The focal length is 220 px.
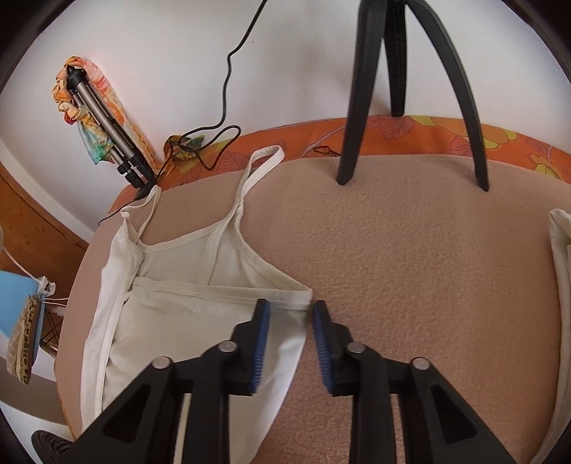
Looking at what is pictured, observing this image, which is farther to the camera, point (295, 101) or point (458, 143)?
point (295, 101)

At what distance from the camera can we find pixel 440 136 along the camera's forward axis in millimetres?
169

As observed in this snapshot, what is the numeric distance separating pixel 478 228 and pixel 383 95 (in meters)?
0.191

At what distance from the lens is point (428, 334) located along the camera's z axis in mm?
98

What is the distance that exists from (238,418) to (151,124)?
0.437 meters

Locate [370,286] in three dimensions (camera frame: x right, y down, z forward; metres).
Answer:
(0.049, 0.024, 0.126)

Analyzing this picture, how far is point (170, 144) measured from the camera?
0.312m

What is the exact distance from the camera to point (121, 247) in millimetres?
236

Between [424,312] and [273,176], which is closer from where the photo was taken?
[424,312]

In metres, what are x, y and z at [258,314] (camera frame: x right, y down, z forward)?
(-0.016, 0.033, 0.104)

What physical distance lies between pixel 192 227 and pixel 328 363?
0.202 m

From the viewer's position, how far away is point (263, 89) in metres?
0.229

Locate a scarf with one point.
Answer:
[92, 139]

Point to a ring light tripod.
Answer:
(400, 89)

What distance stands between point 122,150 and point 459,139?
1.638ft

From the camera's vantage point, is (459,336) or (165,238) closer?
(459,336)

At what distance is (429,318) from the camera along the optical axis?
10.2 cm

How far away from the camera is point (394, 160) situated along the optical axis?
0.555ft

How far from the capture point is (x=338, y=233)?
0.502 feet
